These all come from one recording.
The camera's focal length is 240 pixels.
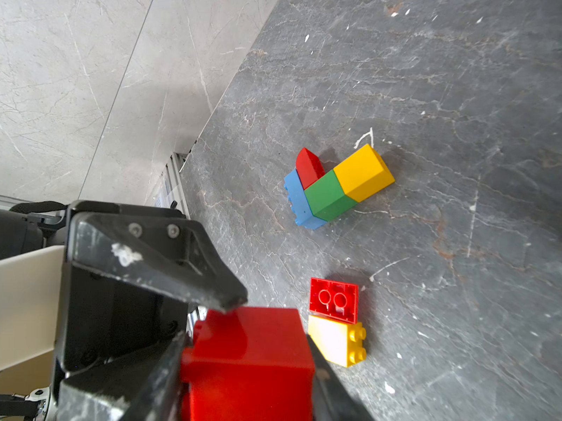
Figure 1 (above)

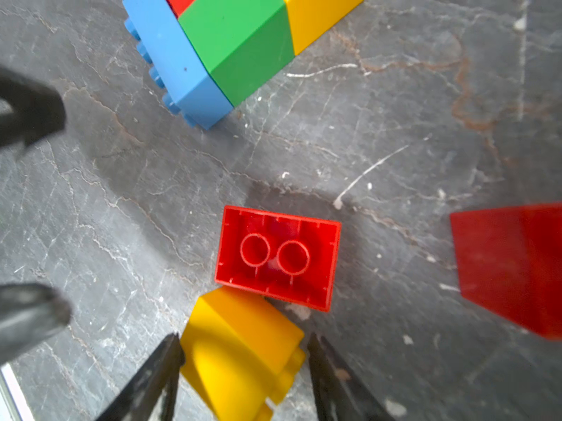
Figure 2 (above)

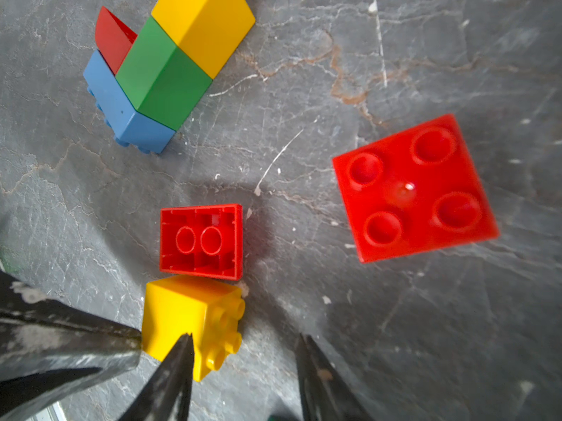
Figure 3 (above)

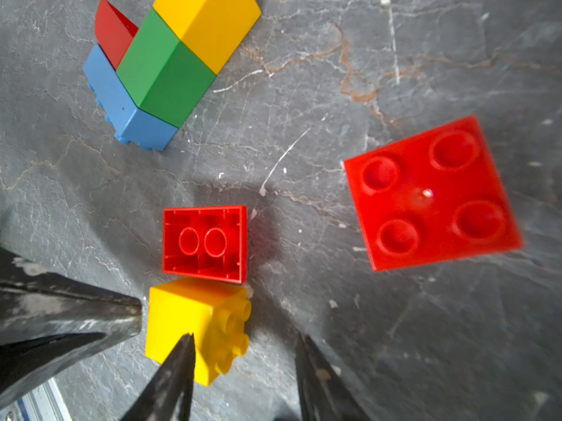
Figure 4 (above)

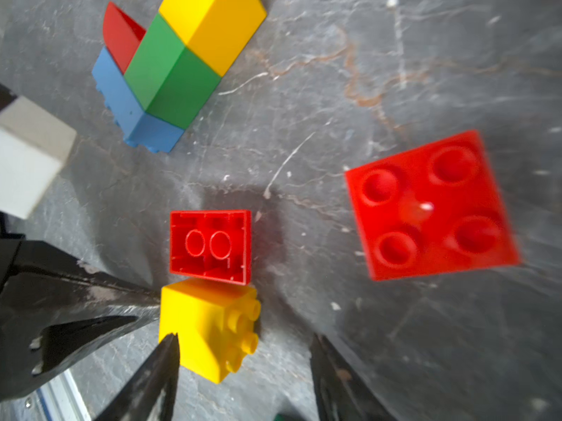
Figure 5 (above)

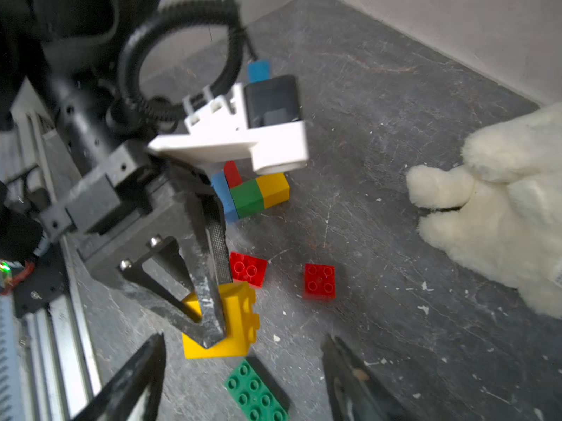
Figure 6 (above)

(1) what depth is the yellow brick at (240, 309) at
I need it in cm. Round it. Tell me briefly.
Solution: Close to 13 centimeters.
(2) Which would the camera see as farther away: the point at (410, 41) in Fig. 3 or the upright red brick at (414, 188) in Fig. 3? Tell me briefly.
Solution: the point at (410, 41) in Fig. 3
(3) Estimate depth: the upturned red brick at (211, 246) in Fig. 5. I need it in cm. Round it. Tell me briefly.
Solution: The depth is 11 centimeters.
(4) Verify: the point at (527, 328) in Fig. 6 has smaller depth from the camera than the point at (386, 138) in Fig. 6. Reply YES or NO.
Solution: YES
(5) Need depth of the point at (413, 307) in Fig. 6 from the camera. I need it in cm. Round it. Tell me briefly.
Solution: 29 centimeters.
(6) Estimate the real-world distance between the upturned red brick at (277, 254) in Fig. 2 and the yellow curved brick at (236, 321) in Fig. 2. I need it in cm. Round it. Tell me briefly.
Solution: Approximately 3 centimeters.
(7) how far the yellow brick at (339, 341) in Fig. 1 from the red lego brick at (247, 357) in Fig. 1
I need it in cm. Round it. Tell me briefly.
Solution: Roughly 16 centimeters.
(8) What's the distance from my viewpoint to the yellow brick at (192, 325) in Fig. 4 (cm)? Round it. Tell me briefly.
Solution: That's 10 centimeters.
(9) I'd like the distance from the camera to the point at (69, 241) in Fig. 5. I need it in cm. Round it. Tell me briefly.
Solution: Roughly 20 centimeters from the viewpoint.
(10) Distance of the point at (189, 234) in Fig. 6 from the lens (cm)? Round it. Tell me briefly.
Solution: Its depth is about 12 centimeters.
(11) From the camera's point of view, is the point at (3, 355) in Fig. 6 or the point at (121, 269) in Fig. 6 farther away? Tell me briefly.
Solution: The point at (3, 355) in Fig. 6 is more distant.
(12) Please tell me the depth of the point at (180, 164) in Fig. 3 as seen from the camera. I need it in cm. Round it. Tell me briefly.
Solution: About 15 centimeters from the camera.
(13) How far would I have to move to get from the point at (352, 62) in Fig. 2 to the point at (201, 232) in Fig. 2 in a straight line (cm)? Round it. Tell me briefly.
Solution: Approximately 11 centimeters.
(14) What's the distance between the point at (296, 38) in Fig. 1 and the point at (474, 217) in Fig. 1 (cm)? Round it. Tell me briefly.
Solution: My estimate is 34 centimeters.
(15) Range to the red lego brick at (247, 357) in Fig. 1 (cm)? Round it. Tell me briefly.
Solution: About 8 centimeters from the camera.
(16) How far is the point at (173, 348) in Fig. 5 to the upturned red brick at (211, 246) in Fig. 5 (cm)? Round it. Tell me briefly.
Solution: Approximately 4 centimeters.
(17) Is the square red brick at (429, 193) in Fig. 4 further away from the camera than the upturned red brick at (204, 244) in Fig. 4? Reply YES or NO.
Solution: NO
